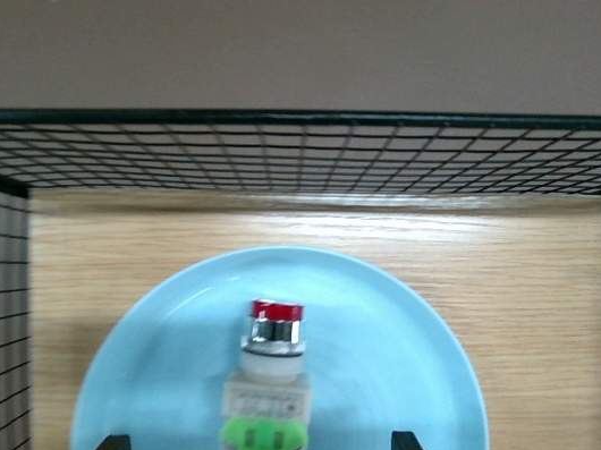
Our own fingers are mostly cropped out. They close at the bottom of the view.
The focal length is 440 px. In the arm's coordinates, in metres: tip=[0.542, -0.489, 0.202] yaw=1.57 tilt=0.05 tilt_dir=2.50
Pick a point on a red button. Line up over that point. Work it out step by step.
Red button: pixel (269, 391)
Going straight down, the gripper lands at: (265, 425)
Offset right in the picture ≈ 0.002 m
Offset up in the picture ≈ 0.015 m
Picture right, in the arm's axes = (cos(yaw), sin(yaw)) = (cos(1.57), sin(1.57)) = (0.001, 1.000)
Picture up, in the arm's axes = (-sin(yaw), cos(yaw)) = (-1.000, 0.001)
Move = offset right × picture right + offset up × picture up = 0.002 × (0.001, 1.000) + 0.015 × (-1.000, 0.001) = (-0.015, 0.002) m
Goal = tip + move = (0.542, -0.489) + (-0.015, 0.002) = (0.527, -0.487) m
Distance to move = √((-0.015)² + 0.002²) = 0.015 m
Lined up before the move (within 0.02 m)? 0.015 < 0.02, so yes
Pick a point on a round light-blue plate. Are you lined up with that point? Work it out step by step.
Round light-blue plate: pixel (391, 362)
Going straight down, the gripper lands at: (265, 425)
Offset right in the picture ≈ 0.059 m
Offset up in the picture ≈ 0.019 m
Picture right, in the arm's axes = (cos(yaw), sin(yaw)) = (cos(1.57), sin(1.57)) = (0.001, 1.000)
Picture up, in the arm's axes = (-sin(yaw), cos(yaw)) = (-1.000, 0.001)
Move = offset right × picture right + offset up × picture up = 0.059 × (0.001, 1.000) + 0.019 × (-1.000, 0.001) = (-0.019, 0.059) m
Goal = tip + move = (0.542, -0.489) + (-0.019, 0.059) = (0.523, -0.430) m
Distance to move = √((-0.019)² + 0.059²) = 0.062 m
Lined up (within 0.02 m)? 0.062 ≥ 0.02, so no
